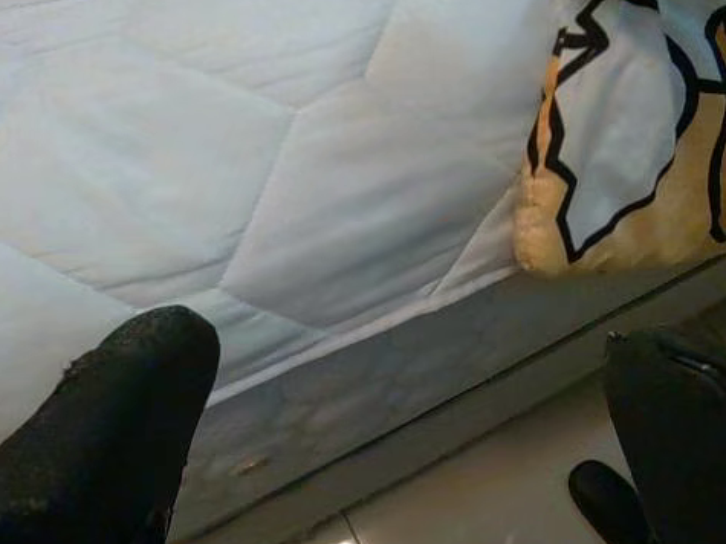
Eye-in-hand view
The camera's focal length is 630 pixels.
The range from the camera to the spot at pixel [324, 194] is 264 millimetres.
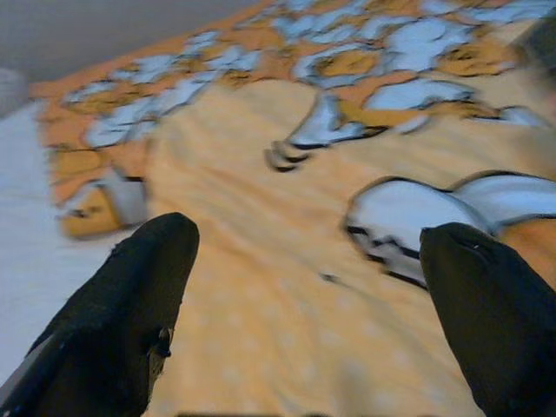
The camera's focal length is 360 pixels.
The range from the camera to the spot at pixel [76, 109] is 751 millimetres.
